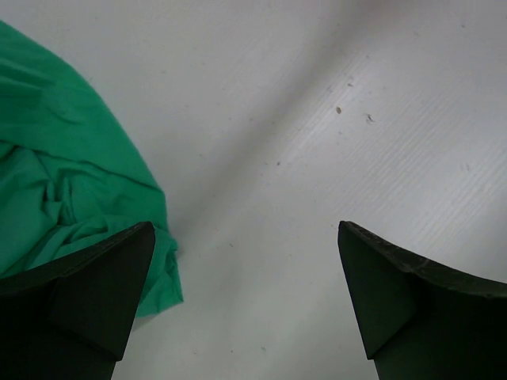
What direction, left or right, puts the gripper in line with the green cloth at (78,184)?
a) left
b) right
a
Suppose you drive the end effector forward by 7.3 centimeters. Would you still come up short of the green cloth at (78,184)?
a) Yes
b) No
a
